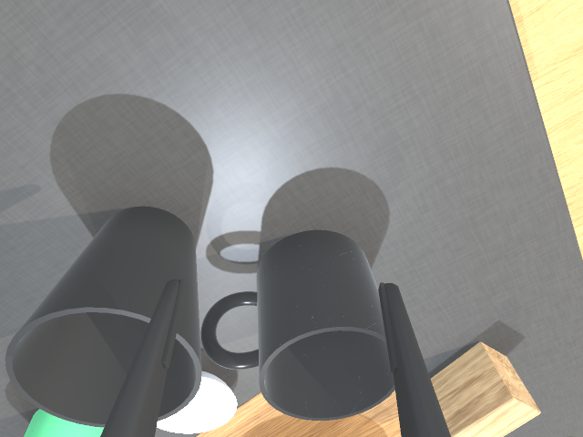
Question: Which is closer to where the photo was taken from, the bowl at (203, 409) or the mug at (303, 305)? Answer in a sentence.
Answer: Looking at the bowl at (203, 409) and the mug at (303, 305), what sits nearer the lens is the mug.

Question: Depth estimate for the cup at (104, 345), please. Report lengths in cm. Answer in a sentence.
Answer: Relative to the camera, the cup at (104, 345) sits at a depth of 26.3 cm.

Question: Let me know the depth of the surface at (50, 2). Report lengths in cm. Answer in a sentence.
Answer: Along the camera's viewing axis, the surface at (50, 2) is 21.4 cm out.

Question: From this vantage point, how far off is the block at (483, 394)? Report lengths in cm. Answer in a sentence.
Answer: In this image, the depth of the block at (483, 394) is roughly 35.9 cm.

